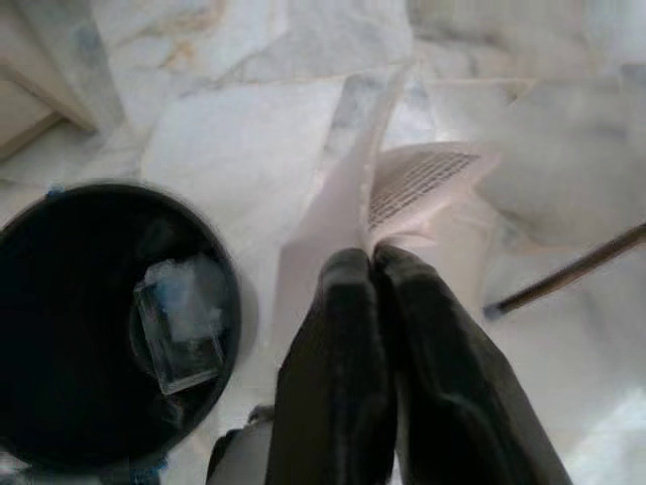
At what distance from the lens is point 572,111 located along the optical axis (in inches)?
31.55

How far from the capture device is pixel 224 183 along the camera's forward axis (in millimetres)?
740

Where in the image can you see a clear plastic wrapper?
(182, 323)

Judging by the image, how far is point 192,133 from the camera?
76.3 centimetres

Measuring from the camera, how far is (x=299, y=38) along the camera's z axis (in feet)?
2.539

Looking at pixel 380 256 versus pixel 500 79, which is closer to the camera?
pixel 380 256

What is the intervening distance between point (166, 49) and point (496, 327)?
78.8cm

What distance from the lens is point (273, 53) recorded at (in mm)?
771

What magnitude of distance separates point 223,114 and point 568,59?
2.208 feet

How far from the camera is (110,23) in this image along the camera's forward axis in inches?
31.60

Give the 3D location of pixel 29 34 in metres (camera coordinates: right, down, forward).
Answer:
(-0.566, -0.390, 0.805)

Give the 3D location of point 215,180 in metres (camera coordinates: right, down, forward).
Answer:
(-0.192, -0.102, 0.743)

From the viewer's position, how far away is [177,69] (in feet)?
2.560

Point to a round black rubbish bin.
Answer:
(61, 333)

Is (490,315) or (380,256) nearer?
(380,256)

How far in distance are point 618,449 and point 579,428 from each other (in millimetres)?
65

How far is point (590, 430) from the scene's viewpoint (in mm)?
683

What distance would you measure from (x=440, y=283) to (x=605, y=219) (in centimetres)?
88.3
